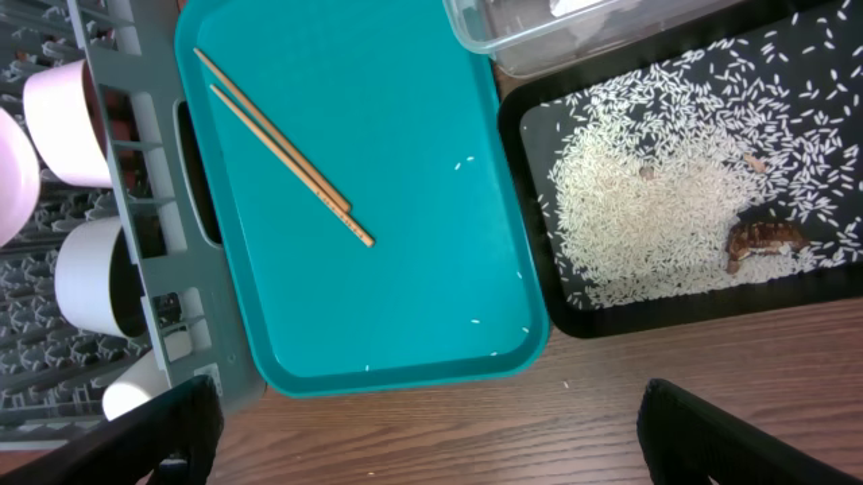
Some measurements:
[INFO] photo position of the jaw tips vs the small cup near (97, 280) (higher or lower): lower
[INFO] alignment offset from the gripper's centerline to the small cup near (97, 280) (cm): left by 27.0 and down by 10.5
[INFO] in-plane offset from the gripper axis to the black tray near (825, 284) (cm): right by 25.5 and down by 7.0
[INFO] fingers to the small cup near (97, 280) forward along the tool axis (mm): 233
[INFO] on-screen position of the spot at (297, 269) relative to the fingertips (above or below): above
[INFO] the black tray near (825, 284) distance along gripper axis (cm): 17.2
